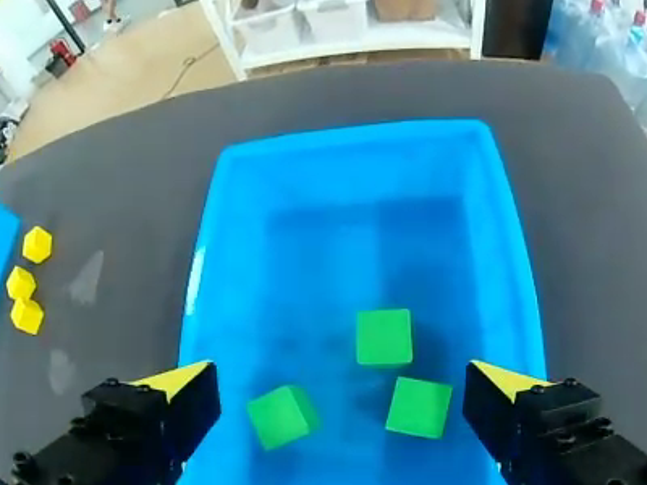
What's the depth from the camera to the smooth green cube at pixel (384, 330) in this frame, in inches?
7.0
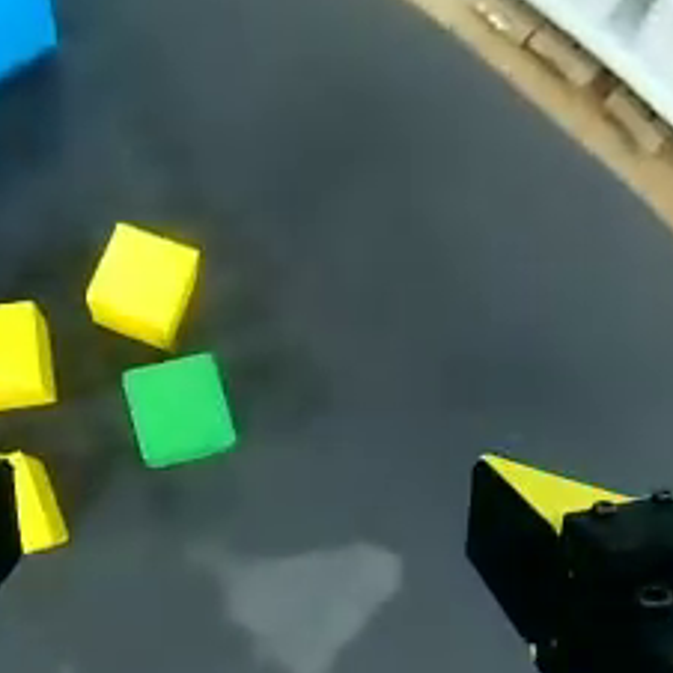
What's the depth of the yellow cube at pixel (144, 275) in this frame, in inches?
8.0
